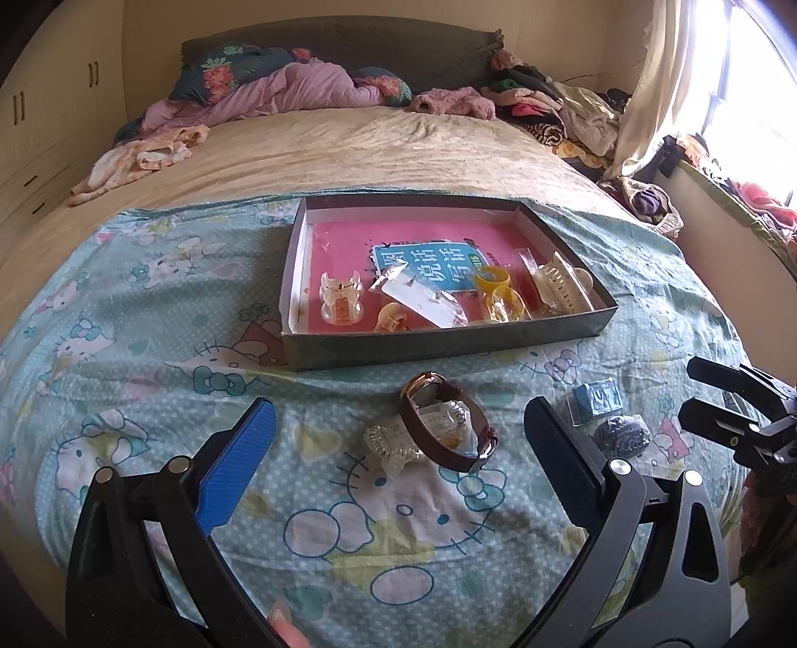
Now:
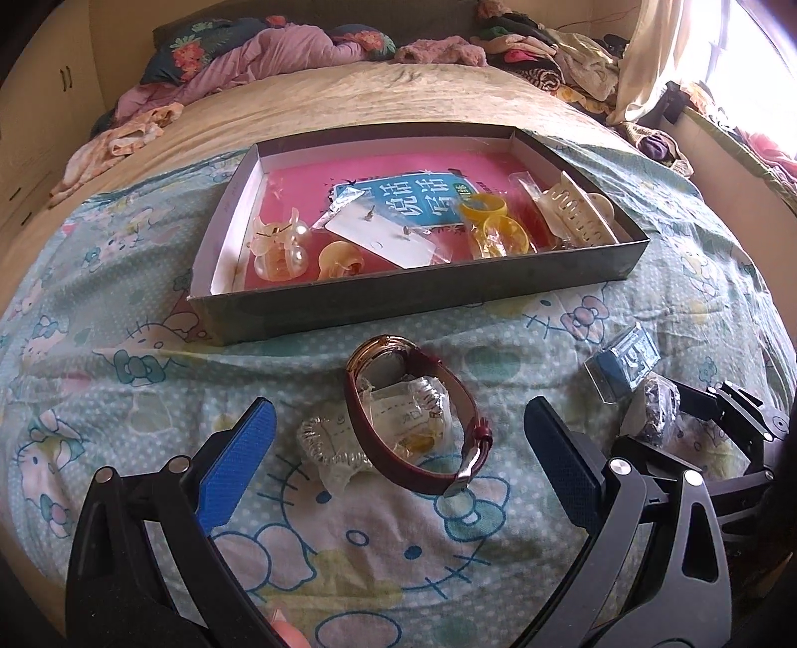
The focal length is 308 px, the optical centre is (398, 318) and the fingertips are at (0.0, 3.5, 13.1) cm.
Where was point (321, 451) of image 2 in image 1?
[384, 447]
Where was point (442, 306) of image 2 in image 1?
[461, 353]
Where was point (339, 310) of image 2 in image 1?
[391, 353]
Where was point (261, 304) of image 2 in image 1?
[339, 345]
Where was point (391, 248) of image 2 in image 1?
[428, 310]
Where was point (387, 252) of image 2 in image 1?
[426, 313]
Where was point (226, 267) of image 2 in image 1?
[293, 309]
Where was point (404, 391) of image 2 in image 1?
[438, 410]
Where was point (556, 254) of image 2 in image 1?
[544, 320]
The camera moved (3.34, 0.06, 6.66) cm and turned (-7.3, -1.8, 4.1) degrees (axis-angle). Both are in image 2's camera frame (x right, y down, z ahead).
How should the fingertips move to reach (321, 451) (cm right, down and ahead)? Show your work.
Same point in image 1: (384, 447)
Lens distortion: small
With the camera's turn undone = (384, 447) rotated by (7.3, 1.8, -4.1) degrees = (402, 403)
Disparity in x = 402 - 321 = 81 px
Pixels from centre = 402 - 398 = 4 px
Depth = (focal length × move right - pixels from centre × move ahead) / disparity = (308 × 3.34 - 4 × 6.66) / 81 = (1028.72 - 26.64) / 81 = 1002.08 / 81 = 12.4 cm
Right of the camera ≈ -3.4 cm
Down from the camera ≈ 5.8 cm
From the fingertips = (right, down, depth) - fingertips = (-3.4, 5.8, 12.4) - (0.0, 3.5, 13.1) = (-3.4, 2.3, -0.7) cm
Between the fingers? no
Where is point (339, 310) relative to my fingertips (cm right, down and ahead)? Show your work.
Same point in image 1: (391, 353)
Lens distortion: small
With the camera's turn undone = (391, 353) rotated by (7.3, 1.8, -4.1) degrees = (402, 314)
Disparity in x = 402 - 339 = 63 px
Pixels from centre = 402 - 398 = 4 px
Depth = (focal length × move right - pixels from centre × move ahead) / disparity = (308 × 3.34 - 4 × 6.66) / 63 = (1028.72 - 26.64) / 63 = 1002.08 / 63 = 15.9 cm
Right of the camera = (x - centre x) × depth / focal length = (339 - 398) × 15.9 / 308 = -3.0 cm
Down from the camera = (y - centre y) × depth / focal length = (310 - 318) × 15.9 / 308 = -0.4 cm
From the fingertips = (right, down, depth) - fingertips = (-3.0, -0.4, 15.9) - (0.0, 3.5, 13.1) = (-3.0, -3.9, 2.8) cm
Between the fingers? no
